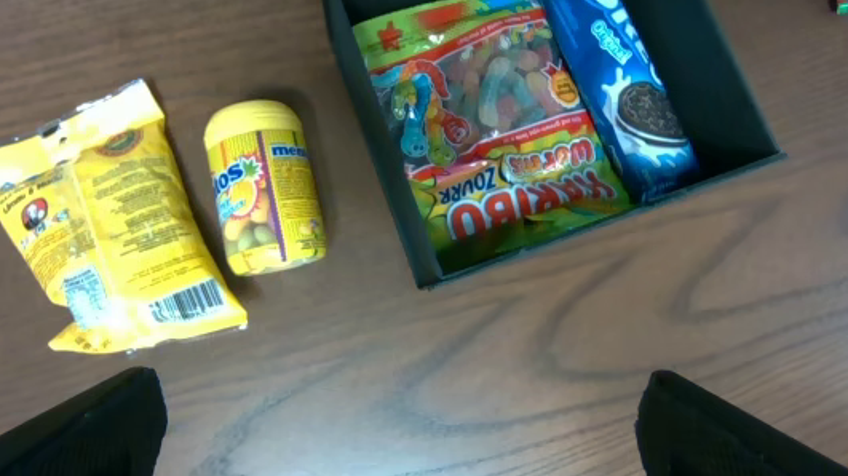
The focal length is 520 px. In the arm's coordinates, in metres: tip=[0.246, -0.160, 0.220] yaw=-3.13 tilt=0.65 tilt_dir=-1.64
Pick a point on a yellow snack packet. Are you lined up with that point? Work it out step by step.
Yellow snack packet: at (79, 182)
Spot straight below the gripper: (370, 338)
Offset right in the picture ~ -0.170 m
Offset up in the picture ~ 0.086 m
Picture right, in the arm's axes = (cos(yaw), sin(yaw)) = (cos(-3.13), sin(-3.13)) = (-1.000, -0.012)
Picture up, in the arm's axes = (-sin(yaw), cos(yaw)) = (0.012, -1.000)
Move = offset right * picture right + offset up * picture up = -0.170 * (-1.000, -0.012) + 0.086 * (0.012, -1.000) = (0.171, -0.084) m
New position = tip + move = (0.246, -0.160) + (0.171, -0.084) = (0.417, -0.244) m
Length of the move = sqrt(0.171**2 + (-0.084)**2) = 0.191 m
Lined up (within 0.02 m)? 0.191 >= 0.02, so no
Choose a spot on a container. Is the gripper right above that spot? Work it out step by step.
Container: at (262, 181)
Spot straight below the gripper: (370, 338)
Offset right in the picture ~ -0.060 m
Offset up in the picture ~ 0.083 m
Picture right, in the arm's axes = (cos(yaw), sin(yaw)) = (cos(-3.13), sin(-3.13)) = (-1.000, -0.012)
Picture up, in the arm's axes = (-sin(yaw), cos(yaw)) = (0.012, -1.000)
Move = offset right * picture right + offset up * picture up = -0.060 * (-1.000, -0.012) + 0.083 * (0.012, -1.000) = (0.061, -0.082) m
New position = tip + move = (0.246, -0.160) + (0.061, -0.082) = (0.307, -0.242) m
Length of the move = sqrt(0.061**2 + (-0.082)**2) = 0.102 m
Lined up (within 0.02 m)? 0.102 >= 0.02, so no
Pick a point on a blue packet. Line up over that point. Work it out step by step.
Blue packet: at (607, 59)
Spot straight below the gripper: (370, 338)
Offset right in the picture ~ 0.140 m
Offset up in the picture ~ 0.168 m
Picture right, in the arm's axes = (cos(yaw), sin(yaw)) = (cos(-3.13), sin(-3.13)) = (-1.000, -0.012)
Picture up, in the arm's axes = (-sin(yaw), cos(yaw)) = (0.012, -1.000)
Move = offset right * picture right + offset up * picture up = 0.140 * (-1.000, -0.012) + 0.168 * (0.012, -1.000) = (-0.138, -0.170) m
New position = tip + move = (0.246, -0.160) + (-0.138, -0.170) = (0.108, -0.330) m
Length of the move = sqrt((-0.138)**2 + (-0.170)**2) = 0.219 m
Lined up already (within 0.02 m)? 0.219 >= 0.02, so no
